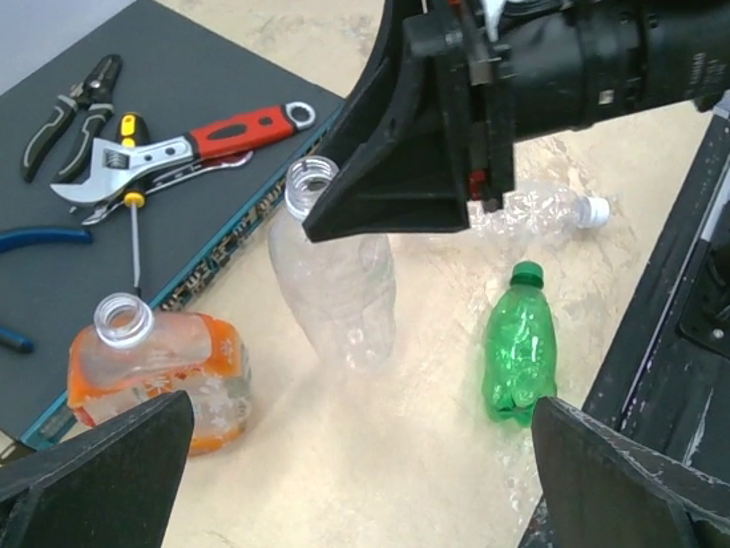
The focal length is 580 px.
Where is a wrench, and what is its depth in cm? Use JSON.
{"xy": [238, 135], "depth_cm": 55.3}
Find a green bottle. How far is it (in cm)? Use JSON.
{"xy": [520, 345], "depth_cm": 49.8}
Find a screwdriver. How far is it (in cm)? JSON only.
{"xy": [133, 128], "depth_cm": 53.6}
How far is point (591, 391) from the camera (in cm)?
53.3
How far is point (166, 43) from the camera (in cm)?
63.0
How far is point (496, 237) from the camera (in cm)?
60.1
